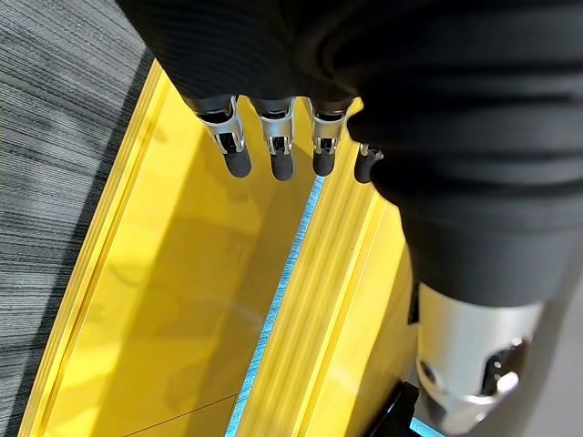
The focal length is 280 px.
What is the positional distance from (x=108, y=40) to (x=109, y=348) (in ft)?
1.559

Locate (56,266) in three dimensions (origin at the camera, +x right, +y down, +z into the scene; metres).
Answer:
(-0.393, 0.051, 0.467)

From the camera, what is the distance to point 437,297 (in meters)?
0.065

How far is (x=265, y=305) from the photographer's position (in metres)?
0.665

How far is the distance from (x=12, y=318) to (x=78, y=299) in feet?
0.687

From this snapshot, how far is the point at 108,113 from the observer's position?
1.580 feet

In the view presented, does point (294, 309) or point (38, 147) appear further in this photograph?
point (38, 147)

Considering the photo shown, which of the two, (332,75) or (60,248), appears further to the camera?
(60,248)

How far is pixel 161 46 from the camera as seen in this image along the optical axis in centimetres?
7.2

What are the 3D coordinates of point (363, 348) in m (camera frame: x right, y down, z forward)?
(0.051, 0.088, 0.221)

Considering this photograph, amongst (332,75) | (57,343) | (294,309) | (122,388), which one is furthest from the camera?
(122,388)

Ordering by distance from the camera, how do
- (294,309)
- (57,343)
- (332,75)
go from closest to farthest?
(332,75) < (294,309) < (57,343)

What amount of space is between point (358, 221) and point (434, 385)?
0.105 m

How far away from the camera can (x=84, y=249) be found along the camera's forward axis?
1.149 ft

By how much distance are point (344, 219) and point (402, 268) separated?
0.115 m

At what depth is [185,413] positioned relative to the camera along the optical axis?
528mm

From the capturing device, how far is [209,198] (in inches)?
17.64

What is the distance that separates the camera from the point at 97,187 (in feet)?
1.604

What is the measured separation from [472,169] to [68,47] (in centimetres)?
58.9

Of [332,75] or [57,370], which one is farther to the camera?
[57,370]

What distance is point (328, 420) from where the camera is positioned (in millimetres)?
195

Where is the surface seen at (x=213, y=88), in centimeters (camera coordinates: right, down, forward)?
(-2.5, -4.3, 8.4)

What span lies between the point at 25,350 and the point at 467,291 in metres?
0.640
